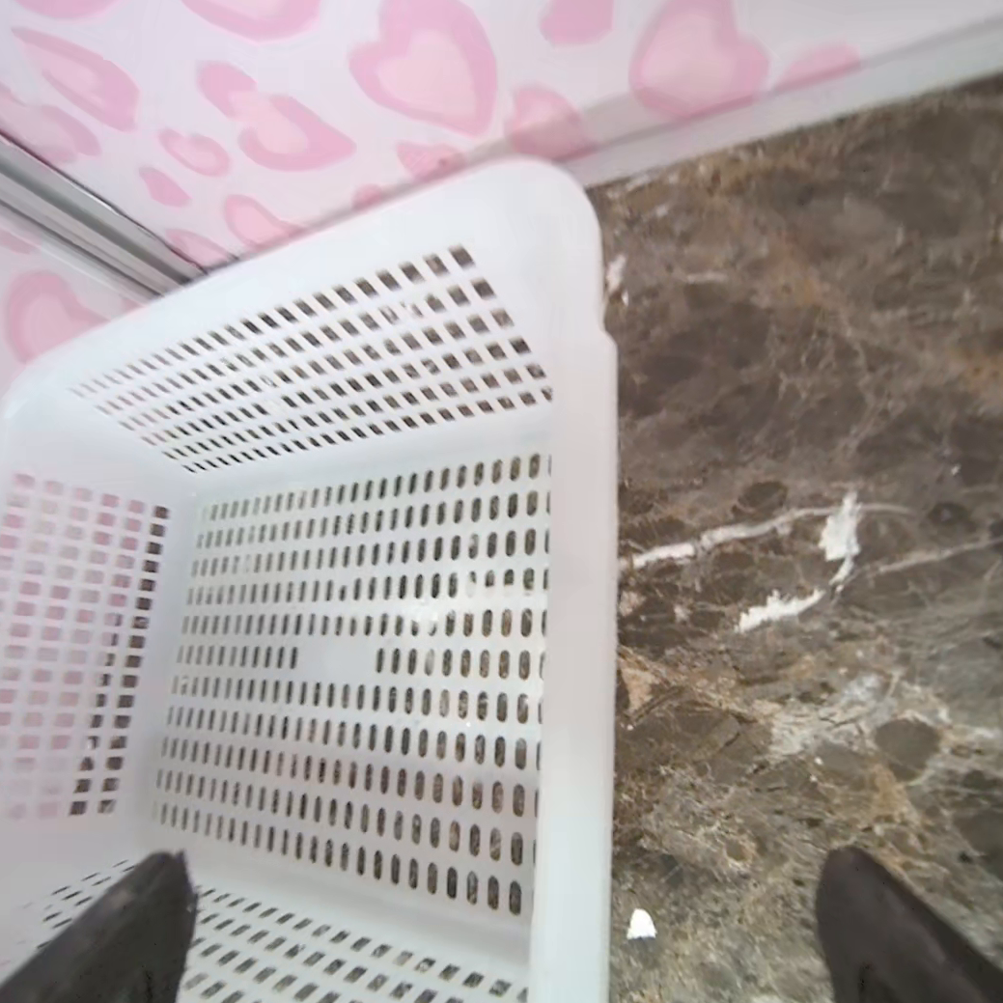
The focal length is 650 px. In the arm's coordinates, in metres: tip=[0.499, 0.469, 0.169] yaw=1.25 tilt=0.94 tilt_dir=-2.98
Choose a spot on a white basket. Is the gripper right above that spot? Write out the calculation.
White basket: at (283, 549)
Going straight down, the gripper lands at: (734, 813)
Offset right in the image ≈ -0.225 m
Offset up in the image ≈ 0.118 m
Image right, in the arm's axes = (cos(yaw), sin(yaw)) = (cos(1.25), sin(1.25)) = (0.315, 0.949)
Image up, in the arm's axes = (-sin(yaw), cos(yaw)) = (-0.949, 0.315)
Move = offset right × image right + offset up × image up = -0.225 × (0.315, 0.949) + 0.118 × (-0.949, 0.315) = (-0.183, -0.176) m
New position = tip + move = (0.499, 0.469) + (-0.183, -0.176) = (0.316, 0.293) m
Length of the move = √((-0.183)² + (-0.176)²) = 0.254 m
Lined up (within 0.02 m)? 0.254 ≥ 0.02, so no
